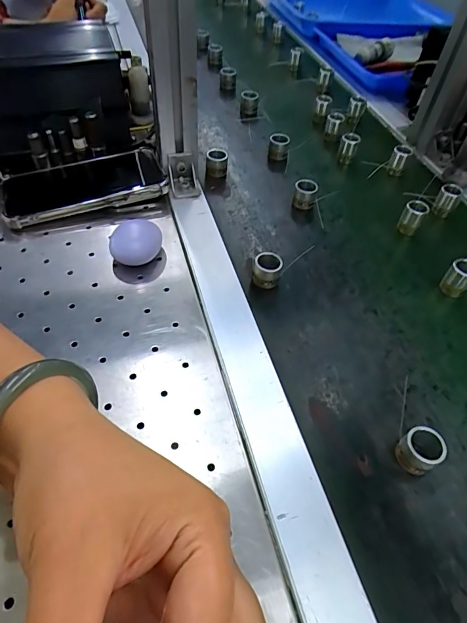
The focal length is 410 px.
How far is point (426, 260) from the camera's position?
0.423 m

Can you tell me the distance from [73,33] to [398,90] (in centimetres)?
46.3

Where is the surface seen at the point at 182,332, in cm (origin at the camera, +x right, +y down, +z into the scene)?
(-4.2, 1.7, 33.2)

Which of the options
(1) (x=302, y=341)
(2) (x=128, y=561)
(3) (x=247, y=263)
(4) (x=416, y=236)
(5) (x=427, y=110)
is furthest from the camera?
(5) (x=427, y=110)

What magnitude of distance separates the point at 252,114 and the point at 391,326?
37.1cm

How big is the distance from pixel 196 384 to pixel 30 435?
143mm

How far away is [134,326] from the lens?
33.3cm

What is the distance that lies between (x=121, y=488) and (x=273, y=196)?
1.253ft

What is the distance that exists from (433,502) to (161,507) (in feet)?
0.661

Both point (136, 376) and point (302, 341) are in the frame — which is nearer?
point (136, 376)

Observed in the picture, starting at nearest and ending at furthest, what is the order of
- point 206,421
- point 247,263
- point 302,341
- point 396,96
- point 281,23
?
point 206,421
point 302,341
point 247,263
point 396,96
point 281,23

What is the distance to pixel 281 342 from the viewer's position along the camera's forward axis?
332mm

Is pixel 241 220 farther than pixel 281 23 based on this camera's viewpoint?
No

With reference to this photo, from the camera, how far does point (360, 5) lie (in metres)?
0.841

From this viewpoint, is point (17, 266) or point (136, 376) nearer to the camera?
point (136, 376)

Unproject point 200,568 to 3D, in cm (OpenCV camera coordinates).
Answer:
(-1.1, 8.5, 13.4)

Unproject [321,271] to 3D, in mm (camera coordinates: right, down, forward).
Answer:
(85, -39, 390)

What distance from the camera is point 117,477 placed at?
15.3cm

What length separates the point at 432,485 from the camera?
27.0 centimetres

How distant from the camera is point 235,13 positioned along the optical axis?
0.804m

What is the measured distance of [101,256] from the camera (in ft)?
1.248

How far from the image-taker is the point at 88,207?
0.407 m

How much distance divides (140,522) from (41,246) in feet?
1.043
